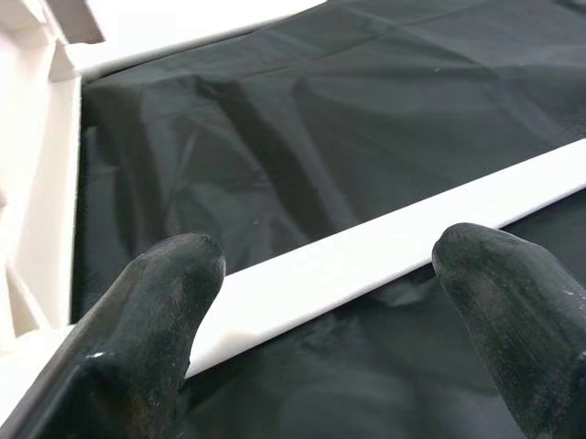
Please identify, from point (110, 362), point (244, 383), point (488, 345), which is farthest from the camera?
point (244, 383)

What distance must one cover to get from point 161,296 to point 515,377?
69mm

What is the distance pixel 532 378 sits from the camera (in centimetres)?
6.7

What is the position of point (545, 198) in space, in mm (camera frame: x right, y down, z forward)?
(125, -11, 188)

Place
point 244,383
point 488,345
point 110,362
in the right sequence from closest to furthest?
point 110,362
point 488,345
point 244,383

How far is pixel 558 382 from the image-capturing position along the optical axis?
0.061m

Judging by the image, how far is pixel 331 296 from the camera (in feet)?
0.523

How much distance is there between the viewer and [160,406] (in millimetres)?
68

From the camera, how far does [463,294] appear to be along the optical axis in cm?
8.9

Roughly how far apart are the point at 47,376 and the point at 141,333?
0.014m

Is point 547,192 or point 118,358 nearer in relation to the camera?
point 118,358

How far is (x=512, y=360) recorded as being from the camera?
0.072 m

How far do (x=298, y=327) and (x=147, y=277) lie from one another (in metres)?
0.102

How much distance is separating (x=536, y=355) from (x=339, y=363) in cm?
9.5

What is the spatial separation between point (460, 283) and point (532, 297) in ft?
0.080

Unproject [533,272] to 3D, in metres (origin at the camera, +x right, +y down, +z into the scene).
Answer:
(0.044, 0.010, 0.069)

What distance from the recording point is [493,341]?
3.08 inches

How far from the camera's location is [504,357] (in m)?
0.074

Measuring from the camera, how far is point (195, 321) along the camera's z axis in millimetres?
83

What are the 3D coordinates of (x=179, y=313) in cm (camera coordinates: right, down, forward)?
(-2.4, 1.9, 7.4)

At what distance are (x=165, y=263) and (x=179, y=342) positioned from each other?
0.016 meters

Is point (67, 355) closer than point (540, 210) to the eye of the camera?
Yes

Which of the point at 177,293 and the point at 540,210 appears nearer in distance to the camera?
the point at 177,293
